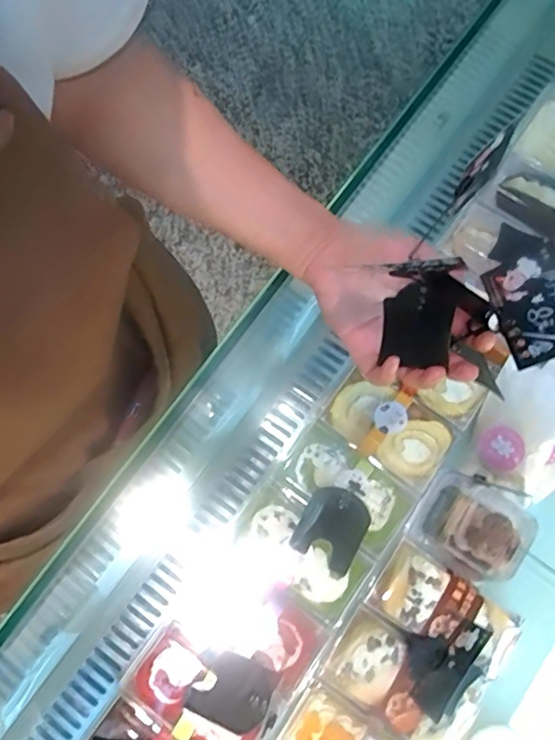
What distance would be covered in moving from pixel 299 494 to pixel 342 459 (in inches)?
2.55

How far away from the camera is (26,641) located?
24.84 inches

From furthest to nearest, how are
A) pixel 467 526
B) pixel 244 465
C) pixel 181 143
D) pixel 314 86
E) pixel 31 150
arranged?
pixel 314 86 > pixel 244 465 > pixel 467 526 > pixel 181 143 > pixel 31 150

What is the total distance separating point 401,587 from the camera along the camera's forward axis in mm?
598

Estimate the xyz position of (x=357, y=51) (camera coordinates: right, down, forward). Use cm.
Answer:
(23.4, -93.3, 163.2)

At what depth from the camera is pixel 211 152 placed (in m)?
0.39

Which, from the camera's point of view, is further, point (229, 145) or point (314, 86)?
point (314, 86)

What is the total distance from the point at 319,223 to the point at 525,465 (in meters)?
0.38

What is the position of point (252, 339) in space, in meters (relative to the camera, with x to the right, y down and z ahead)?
(-0.032, -0.039, 0.725)

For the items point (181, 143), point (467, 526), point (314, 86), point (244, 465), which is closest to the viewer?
point (181, 143)

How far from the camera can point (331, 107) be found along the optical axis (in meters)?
1.56

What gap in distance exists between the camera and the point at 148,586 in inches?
25.20

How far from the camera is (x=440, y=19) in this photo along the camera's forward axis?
1.65 metres

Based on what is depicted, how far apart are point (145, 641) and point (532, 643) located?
0.44 meters

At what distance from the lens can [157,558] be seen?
647mm

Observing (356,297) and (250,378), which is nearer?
(356,297)

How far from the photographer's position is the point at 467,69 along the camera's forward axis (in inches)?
33.49

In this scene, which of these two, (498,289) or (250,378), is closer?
(498,289)

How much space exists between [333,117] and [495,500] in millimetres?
1269

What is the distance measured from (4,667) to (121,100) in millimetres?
608

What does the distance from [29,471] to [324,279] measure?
0.24 meters

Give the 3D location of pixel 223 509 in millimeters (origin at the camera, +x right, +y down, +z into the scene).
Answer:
(-64, 166, 665)

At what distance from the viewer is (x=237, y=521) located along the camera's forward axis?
0.65m
